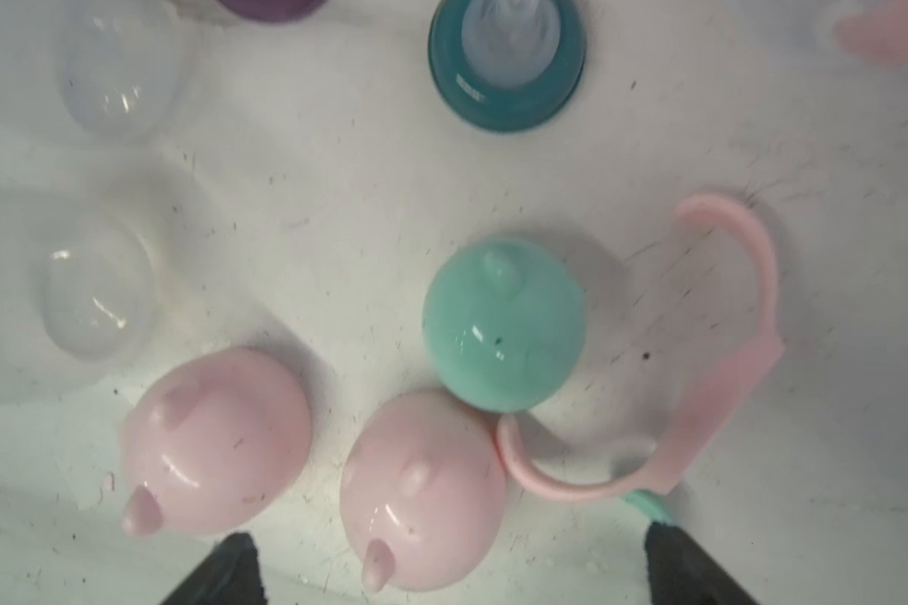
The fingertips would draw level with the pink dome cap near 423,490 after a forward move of 2.5 in.
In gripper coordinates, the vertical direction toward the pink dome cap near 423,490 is down.
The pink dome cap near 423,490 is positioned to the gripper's left.
